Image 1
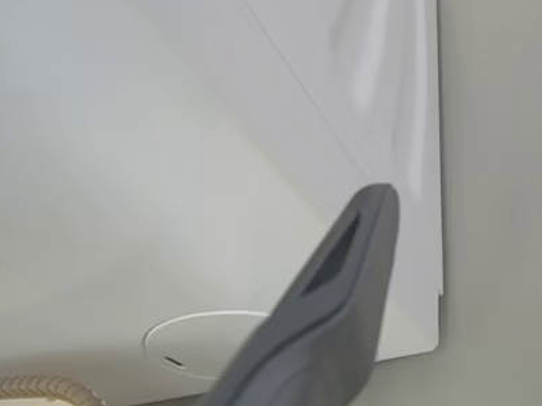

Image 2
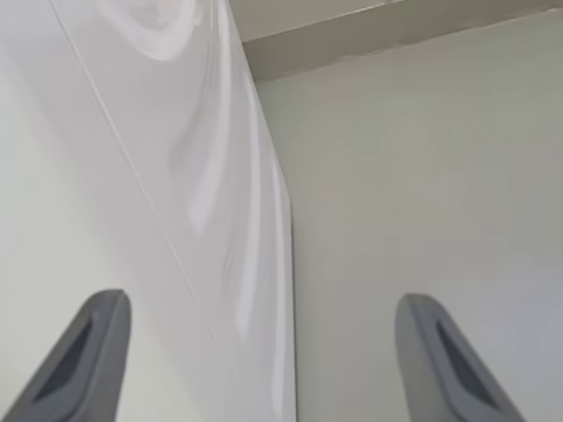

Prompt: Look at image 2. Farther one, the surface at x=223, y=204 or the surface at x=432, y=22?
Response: The surface at x=432, y=22 is further.

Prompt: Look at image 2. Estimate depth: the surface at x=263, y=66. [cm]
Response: 84.9 cm from the camera.

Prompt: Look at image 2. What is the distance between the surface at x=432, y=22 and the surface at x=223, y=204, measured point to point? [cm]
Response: About 50.7 cm.

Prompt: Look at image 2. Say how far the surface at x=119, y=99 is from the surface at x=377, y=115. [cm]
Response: Around 51.1 cm, point to point.

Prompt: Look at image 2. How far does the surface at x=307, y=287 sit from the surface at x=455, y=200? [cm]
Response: approx 16.2 cm

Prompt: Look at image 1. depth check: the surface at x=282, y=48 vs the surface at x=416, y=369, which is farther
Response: the surface at x=416, y=369

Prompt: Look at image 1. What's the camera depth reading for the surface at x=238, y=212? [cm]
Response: Around 31.6 cm.

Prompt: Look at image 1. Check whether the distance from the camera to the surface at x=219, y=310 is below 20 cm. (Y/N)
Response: N

